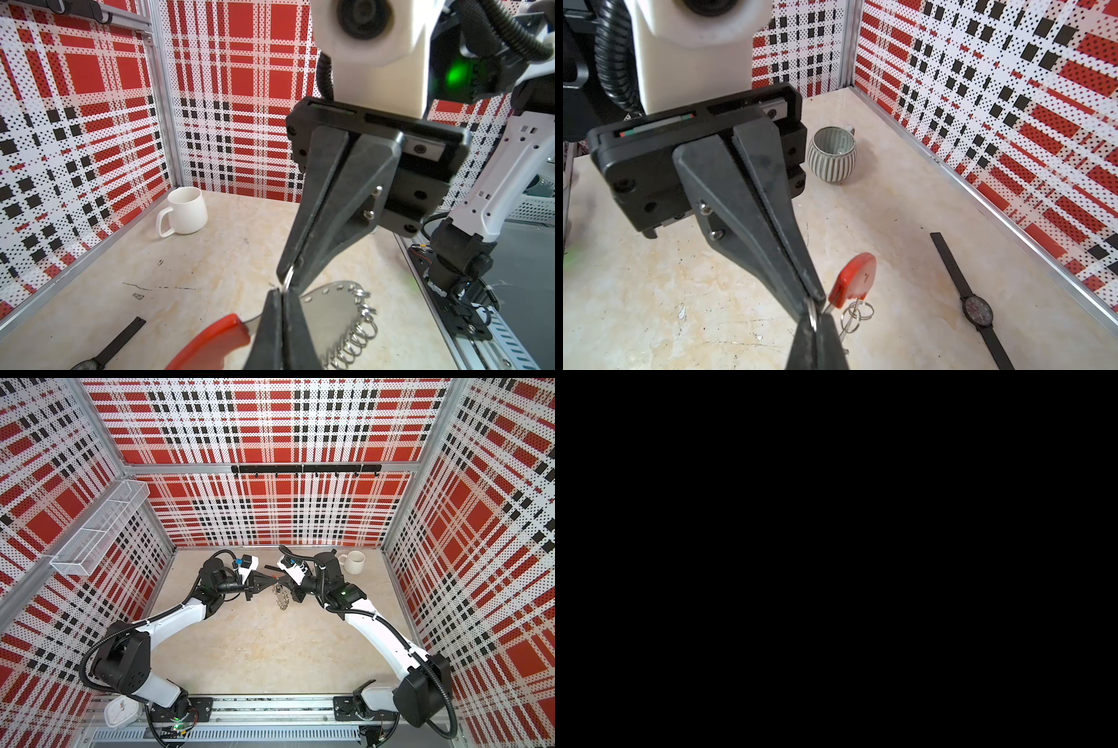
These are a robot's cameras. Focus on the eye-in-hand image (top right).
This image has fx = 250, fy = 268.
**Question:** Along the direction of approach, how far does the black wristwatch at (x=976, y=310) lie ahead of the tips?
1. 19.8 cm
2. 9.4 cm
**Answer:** 1.

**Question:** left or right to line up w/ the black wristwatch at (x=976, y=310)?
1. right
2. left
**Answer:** 1.

